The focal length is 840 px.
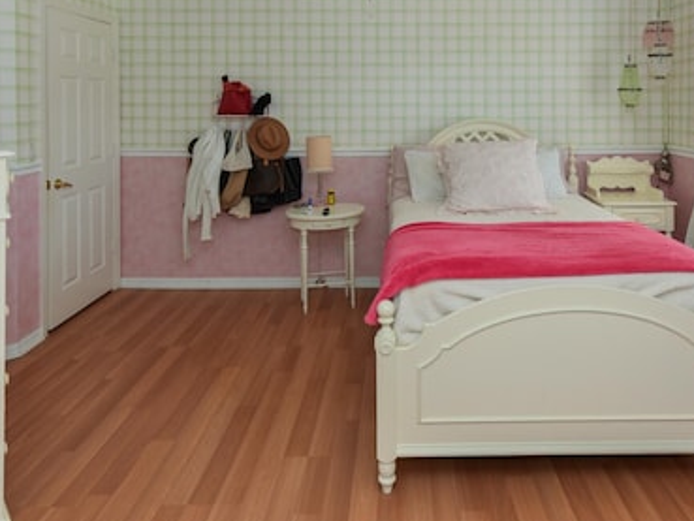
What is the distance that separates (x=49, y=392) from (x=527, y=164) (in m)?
2.94

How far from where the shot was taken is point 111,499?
9.96 feet

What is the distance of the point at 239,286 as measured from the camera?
6589mm

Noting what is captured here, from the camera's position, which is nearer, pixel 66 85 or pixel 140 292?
pixel 66 85

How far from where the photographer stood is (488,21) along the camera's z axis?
6.18 metres

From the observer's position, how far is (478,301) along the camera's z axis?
9.89 ft

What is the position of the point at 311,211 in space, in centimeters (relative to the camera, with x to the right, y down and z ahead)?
(-24, -34, 583)

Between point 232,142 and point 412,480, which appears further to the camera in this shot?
point 232,142

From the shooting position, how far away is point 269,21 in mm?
6302

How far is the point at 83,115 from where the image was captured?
5.83 metres

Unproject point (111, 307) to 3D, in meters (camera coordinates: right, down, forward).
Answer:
(-1.64, 0.33, 6.05)

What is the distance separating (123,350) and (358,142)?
2424 millimetres

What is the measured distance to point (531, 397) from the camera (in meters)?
2.98

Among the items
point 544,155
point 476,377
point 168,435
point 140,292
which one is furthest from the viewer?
point 140,292

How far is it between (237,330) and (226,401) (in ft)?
4.48

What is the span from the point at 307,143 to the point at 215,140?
0.76m

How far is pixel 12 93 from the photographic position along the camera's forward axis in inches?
189

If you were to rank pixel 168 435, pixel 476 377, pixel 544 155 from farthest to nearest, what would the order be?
1. pixel 544 155
2. pixel 168 435
3. pixel 476 377

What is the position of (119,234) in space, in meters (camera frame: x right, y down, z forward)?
(-1.73, -0.20, 6.58)

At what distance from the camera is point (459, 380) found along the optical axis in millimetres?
2988

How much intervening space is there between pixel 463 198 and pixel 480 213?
165mm

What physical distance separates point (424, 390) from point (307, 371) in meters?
1.57

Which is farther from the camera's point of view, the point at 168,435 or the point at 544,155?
the point at 544,155
